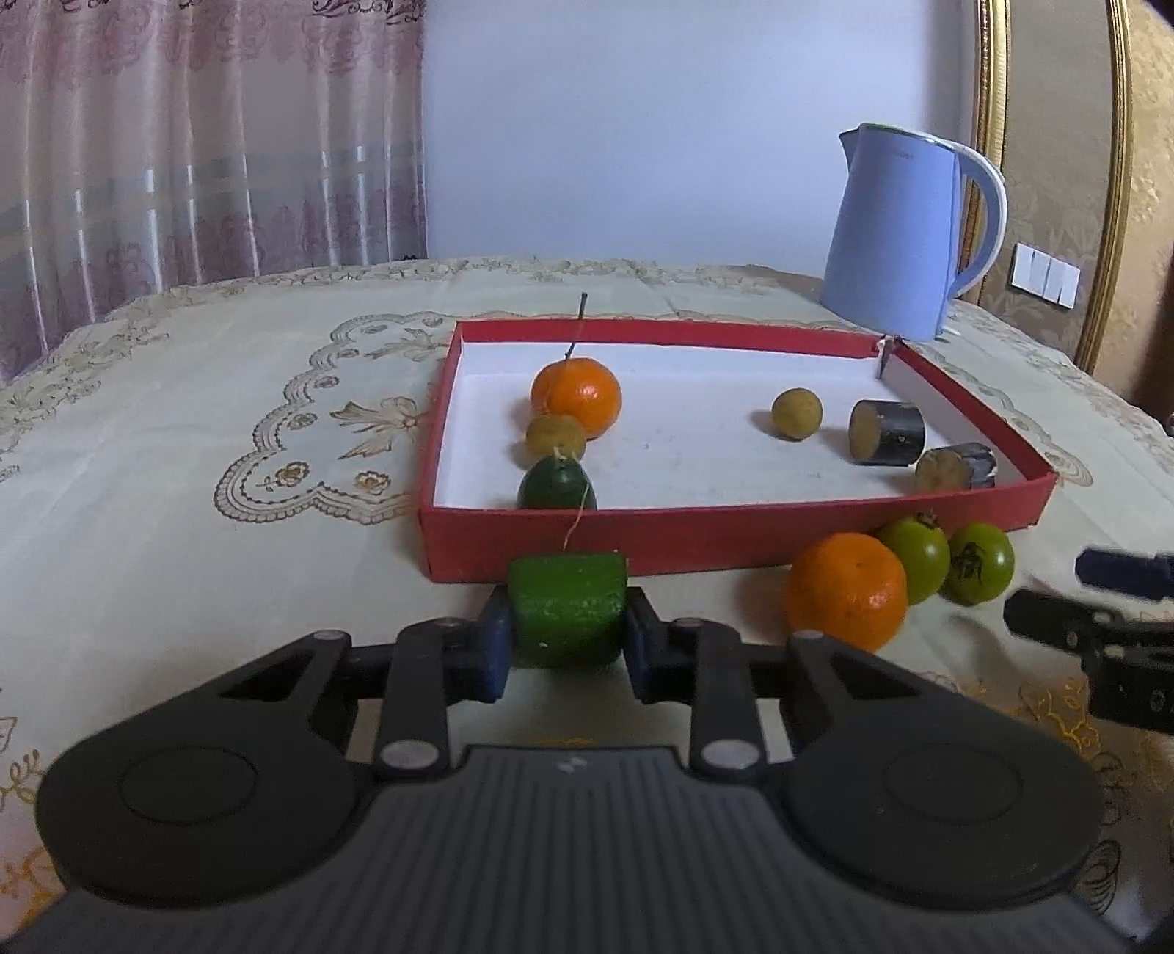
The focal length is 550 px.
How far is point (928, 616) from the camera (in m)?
0.17
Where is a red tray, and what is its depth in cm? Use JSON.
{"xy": [695, 481], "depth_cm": 24.5}
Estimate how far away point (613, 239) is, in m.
1.15
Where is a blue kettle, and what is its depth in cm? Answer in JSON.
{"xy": [890, 276], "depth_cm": 47.7}
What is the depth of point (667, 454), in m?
0.26
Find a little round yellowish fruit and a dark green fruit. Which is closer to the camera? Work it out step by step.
Little round yellowish fruit: pixel (797, 412), depth ≈ 27.3 cm
Dark green fruit: pixel (556, 481), depth ≈ 18.0 cm
Comparison: 18.0 < 27.3
Closer to the camera: dark green fruit
